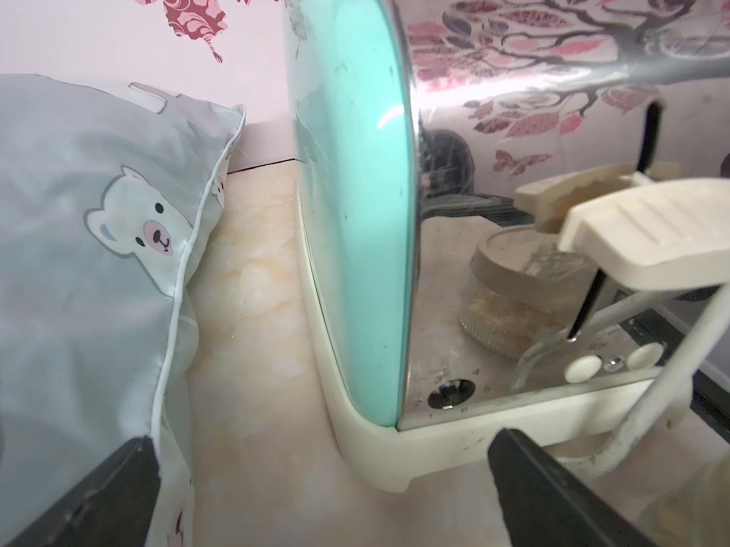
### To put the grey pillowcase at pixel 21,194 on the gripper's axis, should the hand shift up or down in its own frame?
up

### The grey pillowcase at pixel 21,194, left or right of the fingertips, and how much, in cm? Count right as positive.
-13.0

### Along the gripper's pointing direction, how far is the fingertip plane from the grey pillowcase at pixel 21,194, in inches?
3.2

